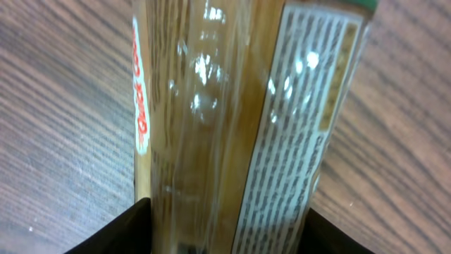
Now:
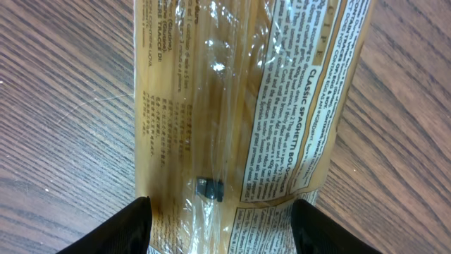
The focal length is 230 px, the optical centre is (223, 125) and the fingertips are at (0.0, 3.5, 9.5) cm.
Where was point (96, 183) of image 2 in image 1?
[83, 222]
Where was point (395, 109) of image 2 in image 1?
[390, 143]
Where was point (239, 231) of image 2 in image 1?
out of view
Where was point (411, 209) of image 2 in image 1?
[411, 242]
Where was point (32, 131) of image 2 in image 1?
[15, 170]
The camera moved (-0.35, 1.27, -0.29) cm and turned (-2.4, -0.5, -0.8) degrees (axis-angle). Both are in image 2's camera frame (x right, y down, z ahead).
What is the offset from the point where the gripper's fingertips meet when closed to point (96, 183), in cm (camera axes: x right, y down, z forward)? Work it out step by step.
Match in image 1: (83, 222)
Lens distortion: small
Without the rotation = (83, 222) rotated by (2.4, 0.5, 0.8) degrees = (87, 208)
Parallax in y = 208 − 183 = 25 px
Pixels from centre = 208 − 125 = 83 px
Depth = (focal length × move down − pixels from centre × move ahead) ÷ parallax = (230 × 1.27 − 83 × (-0.29)) ÷ 25 = (292.1 − (-24.07)) ÷ 25 = 316.17 ÷ 25 = 12.6 cm
Right of the camera = (x − centre x) × depth ÷ focal length = (96 − 223) × 12.6 ÷ 230 = -7.0 cm
Down from the camera = (y − centre y) × depth ÷ focal length = (183 − 125) × 12.6 ÷ 230 = 3.2 cm
Offset = (right, down, depth) − fingertips = (-7.0, 3.2, 12.6) − (0.0, 3.5, 9.5) = (-7.0, -0.3, 3.1) cm
Between the fingers? no
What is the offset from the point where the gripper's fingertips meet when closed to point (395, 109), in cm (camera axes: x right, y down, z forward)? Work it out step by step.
Match in image 1: (390, 143)
Lens distortion: small
Without the rotation = (390, 143) rotated by (2.4, 0.5, 0.8) degrees = (392, 136)
Parallax in y = 136 − 109 = 27 px
Pixels from centre = 136 − 125 = 11 px
Depth = (focal length × move down − pixels from centre × move ahead) ÷ parallax = (230 × 1.27 − 11 × (-0.29)) ÷ 27 = (292.1 − (-3.19)) ÷ 27 = 295.29 ÷ 27 = 10.9 cm
Right of the camera ≈ 8.3 cm
Down from the camera ≈ -0.8 cm
Offset = (right, down, depth) − fingertips = (8.3, -0.8, 10.9) − (0.0, 3.5, 9.5) = (8.3, -4.3, 1.4) cm
Between the fingers? no
